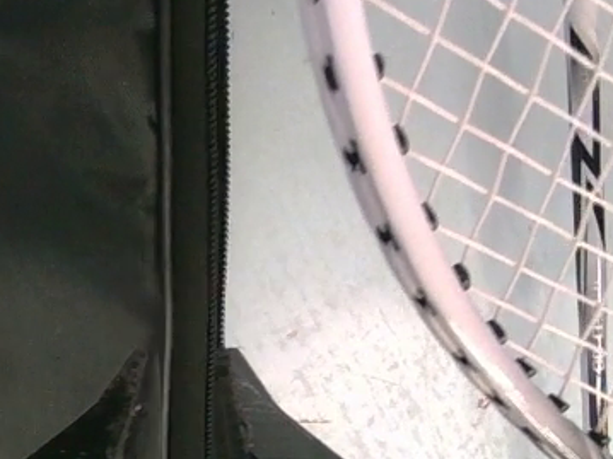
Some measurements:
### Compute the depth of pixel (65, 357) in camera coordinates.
17.4 cm

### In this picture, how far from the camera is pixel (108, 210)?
17.0 cm

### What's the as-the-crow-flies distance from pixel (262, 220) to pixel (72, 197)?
4.8 cm

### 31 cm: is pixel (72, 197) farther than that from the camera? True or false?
False

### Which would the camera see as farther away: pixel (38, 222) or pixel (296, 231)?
Pixel (296, 231)

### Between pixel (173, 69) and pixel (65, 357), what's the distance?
7.5 cm

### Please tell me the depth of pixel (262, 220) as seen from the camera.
18.7 cm

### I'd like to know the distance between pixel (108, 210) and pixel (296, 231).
4.9 cm

